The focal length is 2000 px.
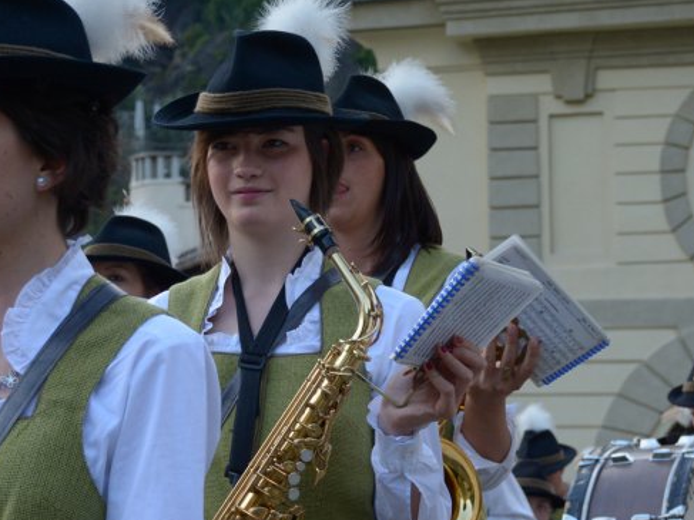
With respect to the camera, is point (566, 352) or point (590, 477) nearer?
point (566, 352)

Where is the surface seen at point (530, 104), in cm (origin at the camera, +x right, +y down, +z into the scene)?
(200, -169, 2171)

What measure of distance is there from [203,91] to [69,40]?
1.49 meters

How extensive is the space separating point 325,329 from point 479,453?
89cm

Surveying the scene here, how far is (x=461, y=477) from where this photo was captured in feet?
16.6

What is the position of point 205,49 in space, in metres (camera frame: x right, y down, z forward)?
(-4.19, -6.27, 59.33)

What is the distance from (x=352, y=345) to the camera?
14.5 ft

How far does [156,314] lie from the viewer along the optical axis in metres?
3.34

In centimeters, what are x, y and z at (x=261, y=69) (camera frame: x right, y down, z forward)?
(-20, -46, 478)

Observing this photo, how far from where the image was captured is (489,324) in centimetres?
426

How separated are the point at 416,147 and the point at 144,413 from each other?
2793 mm

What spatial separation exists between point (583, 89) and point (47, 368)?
18.7 meters

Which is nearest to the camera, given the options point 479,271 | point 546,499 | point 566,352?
point 479,271

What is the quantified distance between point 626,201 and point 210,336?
17.4 meters

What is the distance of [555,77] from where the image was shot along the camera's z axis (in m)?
21.7

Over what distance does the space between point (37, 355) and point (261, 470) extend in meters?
1.14

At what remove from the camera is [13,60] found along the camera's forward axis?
10.8 ft

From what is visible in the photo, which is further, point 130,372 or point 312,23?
point 312,23

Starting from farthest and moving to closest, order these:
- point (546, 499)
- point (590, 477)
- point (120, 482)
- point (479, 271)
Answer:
point (546, 499) > point (590, 477) > point (479, 271) > point (120, 482)

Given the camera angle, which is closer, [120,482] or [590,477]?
[120,482]

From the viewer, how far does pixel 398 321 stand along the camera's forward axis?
15.1 feet

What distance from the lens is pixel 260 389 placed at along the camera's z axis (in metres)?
4.53

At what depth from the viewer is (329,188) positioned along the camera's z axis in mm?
4928
